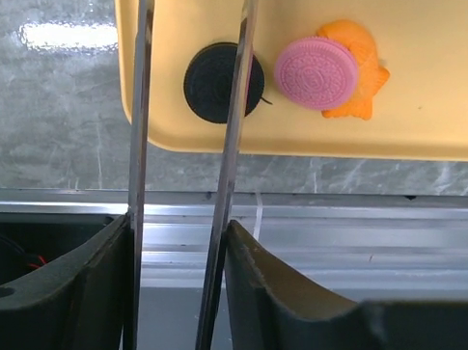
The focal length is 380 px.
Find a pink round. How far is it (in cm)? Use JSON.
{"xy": [316, 69], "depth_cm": 20.0}
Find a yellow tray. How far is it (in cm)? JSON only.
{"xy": [429, 2], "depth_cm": 19.8}
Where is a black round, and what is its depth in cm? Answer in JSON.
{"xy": [208, 76], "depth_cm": 20.8}
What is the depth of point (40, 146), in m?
0.25
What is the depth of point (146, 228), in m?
0.29
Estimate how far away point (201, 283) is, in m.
0.32
